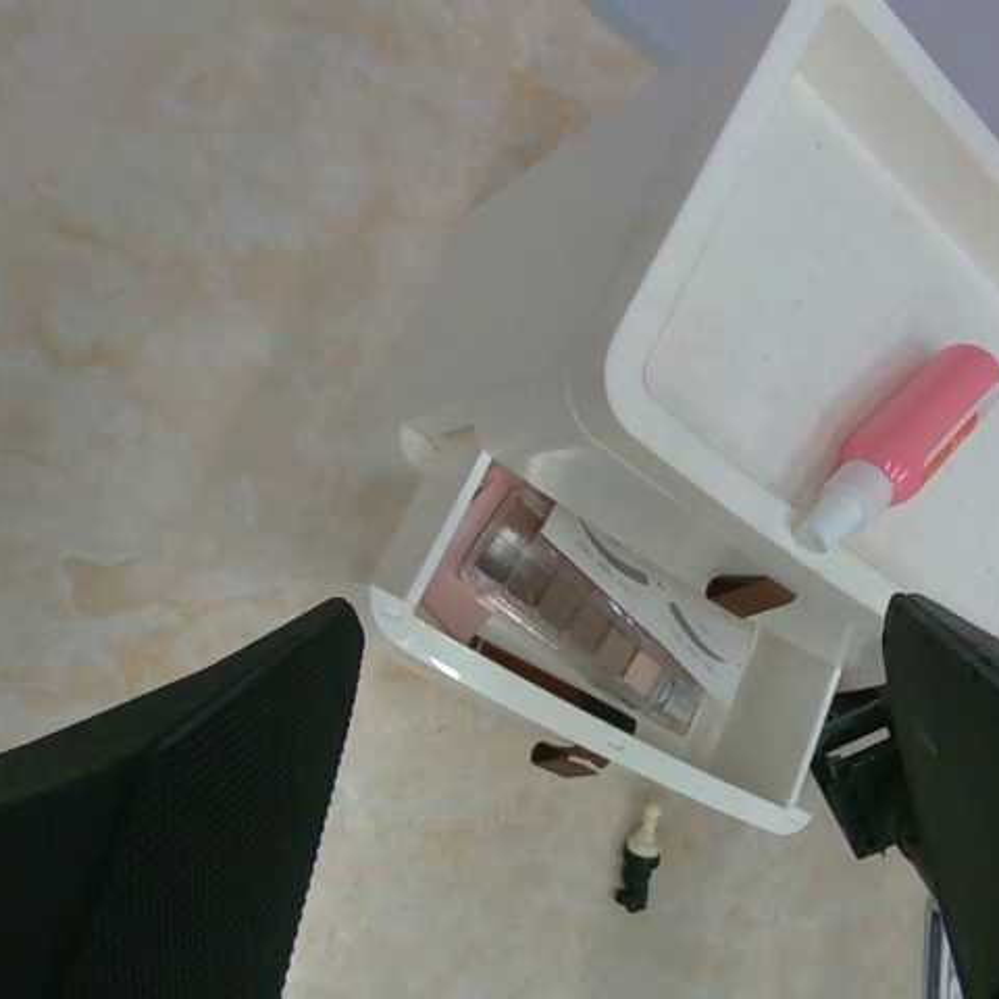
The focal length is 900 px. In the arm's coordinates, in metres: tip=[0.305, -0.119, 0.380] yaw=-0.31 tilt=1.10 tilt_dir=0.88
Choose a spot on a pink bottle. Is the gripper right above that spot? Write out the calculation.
Pink bottle: pixel (891, 456)
Going straight down, the gripper lands at: (184, 600)
Offset right in the image ≈ 0.194 m
Offset up in the image ≈ 0.056 m
Image right, in the arm's axes = (cos(yaw), sin(yaw)) = (cos(-0.31), sin(-0.31)) = (0.952, -0.305)
Image up, in the arm's axes = (-sin(yaw), cos(yaw)) = (0.305, 0.952)
Move = offset right × image right + offset up × image up = 0.194 × (0.952, -0.305) + 0.056 × (0.305, 0.952) = (0.202, -0.006) m
New position = tip + move = (0.305, -0.119) + (0.202, -0.006) = (0.507, -0.125) m
Length of the move = √(0.202² + (-0.006)²) = 0.202 m
Lined up (within 0.02 m)? 0.202 ≥ 0.02, so no
